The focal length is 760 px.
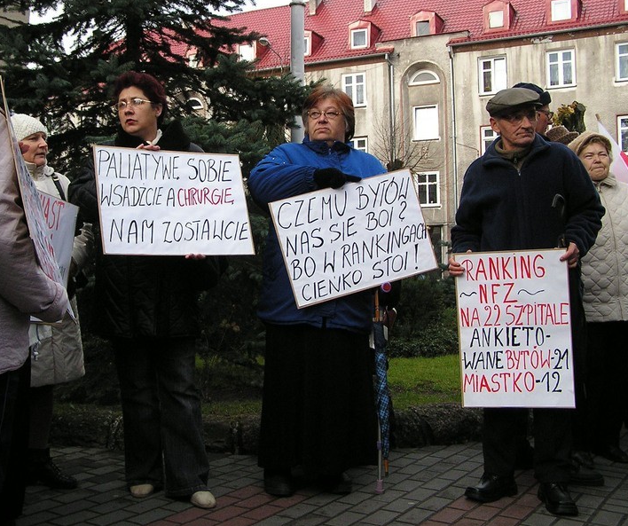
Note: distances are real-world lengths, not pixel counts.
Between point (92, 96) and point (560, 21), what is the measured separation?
3168 cm

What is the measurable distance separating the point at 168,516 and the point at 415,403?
2.68 m

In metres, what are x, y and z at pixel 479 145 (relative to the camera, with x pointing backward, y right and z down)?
(-34.18, 7.45, -5.31)

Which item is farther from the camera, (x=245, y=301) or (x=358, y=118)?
(x=358, y=118)

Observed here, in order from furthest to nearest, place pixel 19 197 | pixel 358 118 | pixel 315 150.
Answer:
pixel 358 118 > pixel 315 150 > pixel 19 197

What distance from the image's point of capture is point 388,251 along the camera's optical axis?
4316mm

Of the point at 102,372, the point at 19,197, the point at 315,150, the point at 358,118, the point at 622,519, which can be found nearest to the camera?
the point at 19,197

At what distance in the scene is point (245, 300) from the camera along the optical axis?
627cm

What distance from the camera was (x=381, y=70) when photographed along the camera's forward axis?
35.7 m

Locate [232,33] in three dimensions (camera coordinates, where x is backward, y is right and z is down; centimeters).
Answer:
(-700, -75, -212)

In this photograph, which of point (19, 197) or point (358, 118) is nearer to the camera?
point (19, 197)

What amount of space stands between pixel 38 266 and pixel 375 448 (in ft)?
8.01

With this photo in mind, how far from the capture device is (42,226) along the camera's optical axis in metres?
3.03

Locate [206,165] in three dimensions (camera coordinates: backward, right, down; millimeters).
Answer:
(-4195, -595, -539)

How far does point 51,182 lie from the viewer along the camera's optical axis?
175 inches

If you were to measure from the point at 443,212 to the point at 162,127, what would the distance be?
31.0 m

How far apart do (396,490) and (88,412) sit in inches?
95.8

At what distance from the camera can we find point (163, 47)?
680 centimetres

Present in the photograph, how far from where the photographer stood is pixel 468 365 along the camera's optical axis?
418 centimetres

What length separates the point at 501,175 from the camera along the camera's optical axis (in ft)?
14.0

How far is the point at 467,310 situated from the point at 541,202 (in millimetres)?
717

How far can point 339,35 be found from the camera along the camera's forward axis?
38.8 m
